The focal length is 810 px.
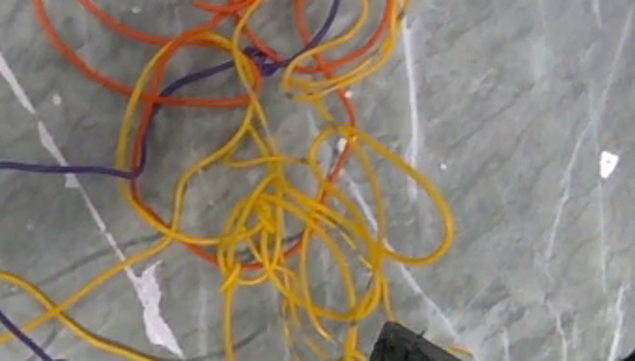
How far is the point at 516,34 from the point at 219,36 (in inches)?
4.28

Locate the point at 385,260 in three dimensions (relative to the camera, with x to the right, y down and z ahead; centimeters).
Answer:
(2.2, 2.8, 28.7)

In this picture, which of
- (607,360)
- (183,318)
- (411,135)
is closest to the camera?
(183,318)

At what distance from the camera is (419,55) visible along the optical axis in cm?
28.6

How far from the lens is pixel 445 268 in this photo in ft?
0.98

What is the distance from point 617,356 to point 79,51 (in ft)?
0.77

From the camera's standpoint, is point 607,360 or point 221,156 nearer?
point 221,156

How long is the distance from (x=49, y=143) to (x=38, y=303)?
50 mm

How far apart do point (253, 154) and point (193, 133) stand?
0.069ft

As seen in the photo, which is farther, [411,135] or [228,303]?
[411,135]

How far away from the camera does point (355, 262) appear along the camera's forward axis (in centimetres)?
28.2

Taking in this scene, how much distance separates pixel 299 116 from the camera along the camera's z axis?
0.885 feet

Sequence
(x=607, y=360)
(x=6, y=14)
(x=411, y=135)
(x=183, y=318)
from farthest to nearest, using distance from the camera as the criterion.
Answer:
(x=607, y=360) → (x=411, y=135) → (x=183, y=318) → (x=6, y=14)

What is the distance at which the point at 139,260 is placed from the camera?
250 millimetres

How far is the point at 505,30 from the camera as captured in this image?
0.30 m

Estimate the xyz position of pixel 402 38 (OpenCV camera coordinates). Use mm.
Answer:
(27, -47, 283)

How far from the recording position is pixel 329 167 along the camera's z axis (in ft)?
0.90

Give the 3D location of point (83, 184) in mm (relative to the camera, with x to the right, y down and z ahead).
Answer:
(-72, 1, 241)

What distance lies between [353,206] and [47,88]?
10.9 cm

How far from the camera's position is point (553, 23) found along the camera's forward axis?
0.31 m

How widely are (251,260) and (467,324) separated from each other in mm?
88

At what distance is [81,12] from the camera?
0.24 m

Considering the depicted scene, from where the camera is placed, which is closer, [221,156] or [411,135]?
[221,156]
